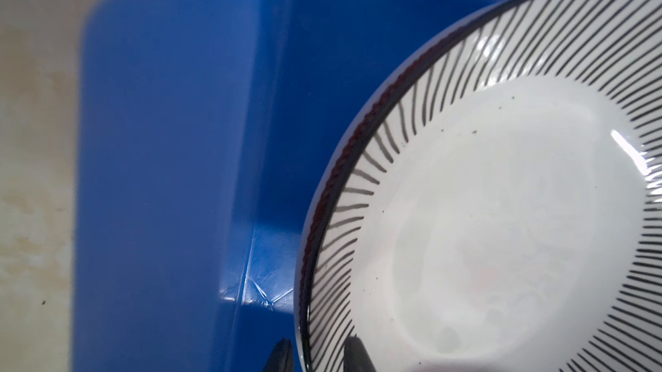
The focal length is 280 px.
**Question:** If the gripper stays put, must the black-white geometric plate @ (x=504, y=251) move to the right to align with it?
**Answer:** no

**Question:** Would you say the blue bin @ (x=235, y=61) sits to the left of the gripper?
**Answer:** yes

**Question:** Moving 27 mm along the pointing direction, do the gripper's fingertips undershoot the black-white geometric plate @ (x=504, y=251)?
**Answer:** yes

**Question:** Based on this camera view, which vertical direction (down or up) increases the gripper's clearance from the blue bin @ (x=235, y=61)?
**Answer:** down

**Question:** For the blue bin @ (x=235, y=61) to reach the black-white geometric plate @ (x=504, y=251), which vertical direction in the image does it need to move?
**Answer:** down

